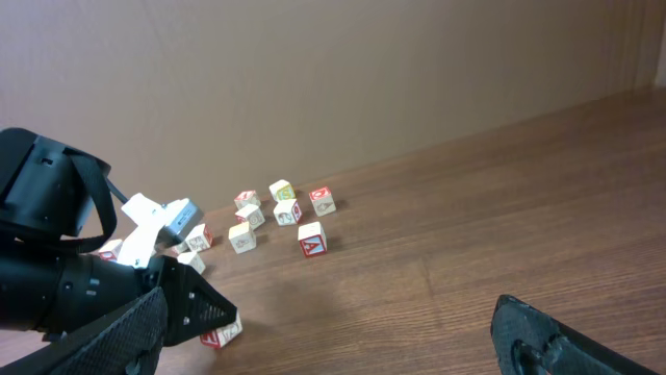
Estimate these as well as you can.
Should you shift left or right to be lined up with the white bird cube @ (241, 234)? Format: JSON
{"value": "left"}

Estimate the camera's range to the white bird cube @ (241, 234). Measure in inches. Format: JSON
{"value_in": 18.8}

